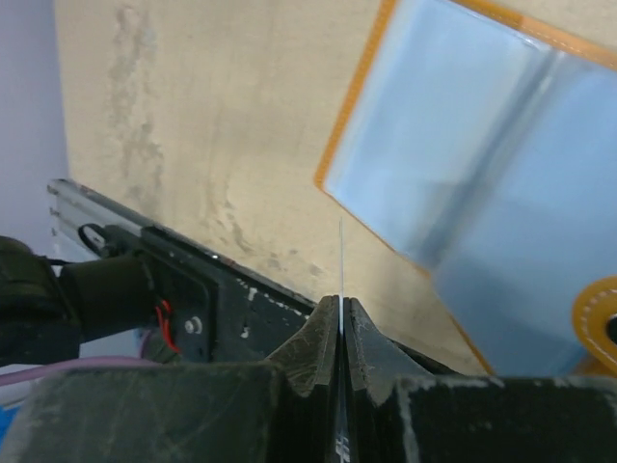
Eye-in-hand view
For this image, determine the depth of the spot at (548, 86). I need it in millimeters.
approximately 129mm
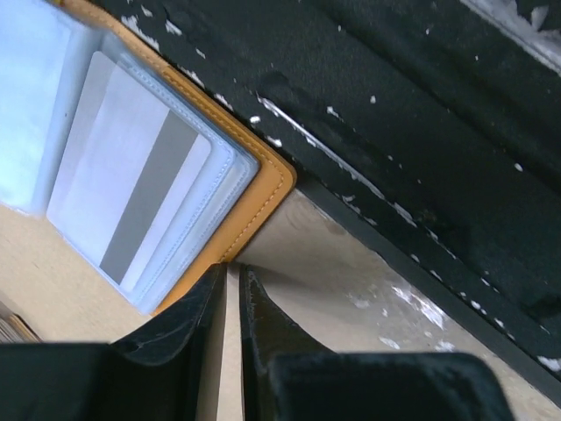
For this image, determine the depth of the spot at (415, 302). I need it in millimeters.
approximately 131mm
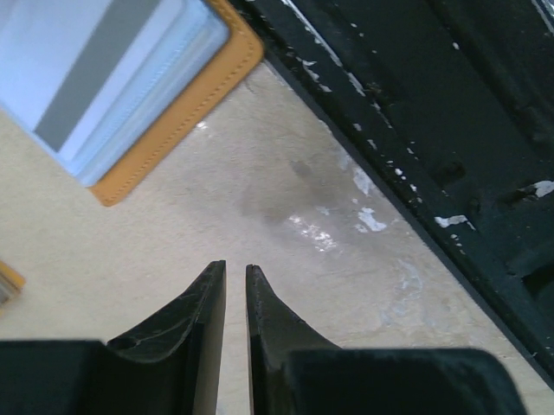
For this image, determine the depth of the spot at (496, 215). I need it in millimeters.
approximately 143mm
